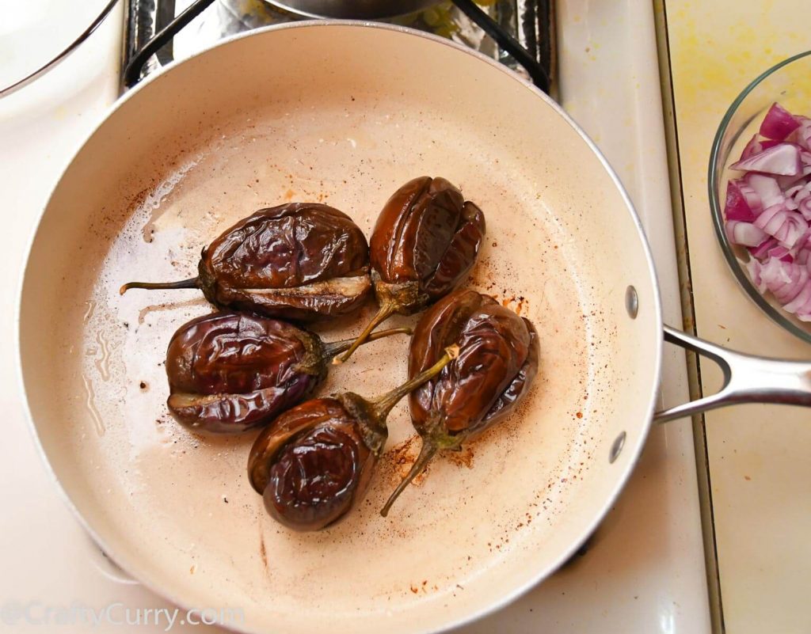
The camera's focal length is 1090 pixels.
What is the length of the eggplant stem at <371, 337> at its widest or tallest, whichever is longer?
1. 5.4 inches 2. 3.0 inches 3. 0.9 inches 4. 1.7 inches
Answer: 4
